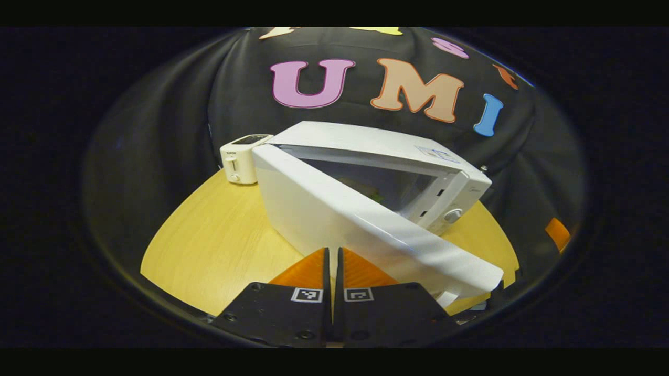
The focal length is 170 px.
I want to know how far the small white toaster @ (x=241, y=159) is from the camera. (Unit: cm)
43.3 centimeters.

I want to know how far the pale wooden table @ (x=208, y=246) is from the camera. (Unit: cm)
27.5 centimeters.

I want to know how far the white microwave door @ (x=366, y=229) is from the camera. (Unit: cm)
12.9 centimeters.

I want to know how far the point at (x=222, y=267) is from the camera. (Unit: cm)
24.3 centimeters.

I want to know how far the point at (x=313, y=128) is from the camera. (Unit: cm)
31.5 centimeters.

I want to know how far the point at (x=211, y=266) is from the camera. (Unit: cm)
23.4 centimeters.

